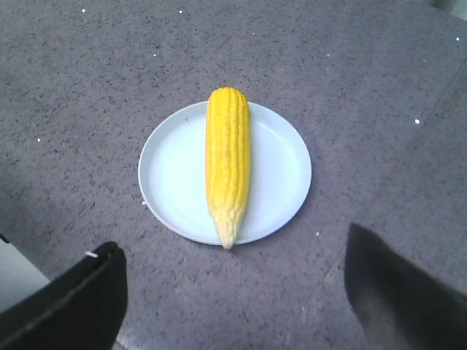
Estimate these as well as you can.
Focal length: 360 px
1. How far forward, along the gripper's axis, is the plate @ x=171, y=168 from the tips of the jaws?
approx. 27.5 cm
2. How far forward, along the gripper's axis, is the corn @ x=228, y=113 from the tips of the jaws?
approx. 27.6 cm
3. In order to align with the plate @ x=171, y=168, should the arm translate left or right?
left
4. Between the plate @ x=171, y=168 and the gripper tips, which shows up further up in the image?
the plate @ x=171, y=168
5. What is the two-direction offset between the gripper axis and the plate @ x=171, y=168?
7.2 cm to the left / 7.1 cm down
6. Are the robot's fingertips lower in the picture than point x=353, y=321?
no
